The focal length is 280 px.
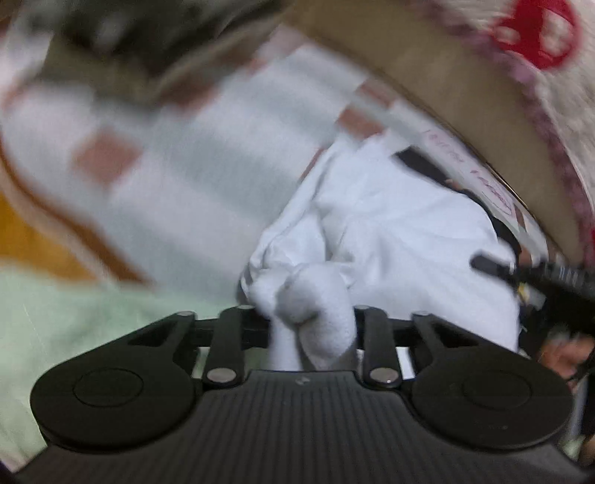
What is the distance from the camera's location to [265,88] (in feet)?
1.152

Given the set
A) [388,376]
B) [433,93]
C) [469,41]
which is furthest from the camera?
[433,93]

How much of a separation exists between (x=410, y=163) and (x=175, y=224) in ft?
1.092

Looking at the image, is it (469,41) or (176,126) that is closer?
(176,126)

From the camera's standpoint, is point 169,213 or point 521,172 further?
point 521,172

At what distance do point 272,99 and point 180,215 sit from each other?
220 millimetres

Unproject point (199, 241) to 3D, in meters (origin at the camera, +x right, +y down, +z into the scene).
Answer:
(-0.080, 0.004, 0.209)

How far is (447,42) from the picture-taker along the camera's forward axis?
396 mm

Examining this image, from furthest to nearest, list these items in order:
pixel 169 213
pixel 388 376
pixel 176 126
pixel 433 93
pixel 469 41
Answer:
pixel 433 93 → pixel 469 41 → pixel 176 126 → pixel 169 213 → pixel 388 376

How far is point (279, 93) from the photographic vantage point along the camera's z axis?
35.7cm

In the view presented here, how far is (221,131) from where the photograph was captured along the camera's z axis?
0.910ft

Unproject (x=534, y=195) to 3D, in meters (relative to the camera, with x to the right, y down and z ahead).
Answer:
(0.607, -0.108, 0.542)

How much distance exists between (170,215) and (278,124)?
0.180m

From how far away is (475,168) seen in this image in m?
0.500

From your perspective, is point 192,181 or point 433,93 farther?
point 433,93

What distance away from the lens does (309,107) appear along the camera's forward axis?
366mm

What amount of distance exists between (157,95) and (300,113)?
18.6 centimetres

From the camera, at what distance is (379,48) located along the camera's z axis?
1.534 ft

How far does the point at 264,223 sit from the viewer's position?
0.242 metres

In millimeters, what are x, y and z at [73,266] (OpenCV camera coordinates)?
(-165, 21, 152)

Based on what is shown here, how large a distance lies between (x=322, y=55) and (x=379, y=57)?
4.63 inches

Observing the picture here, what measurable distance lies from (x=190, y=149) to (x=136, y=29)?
5.52 inches

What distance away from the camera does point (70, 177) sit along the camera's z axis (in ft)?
0.604
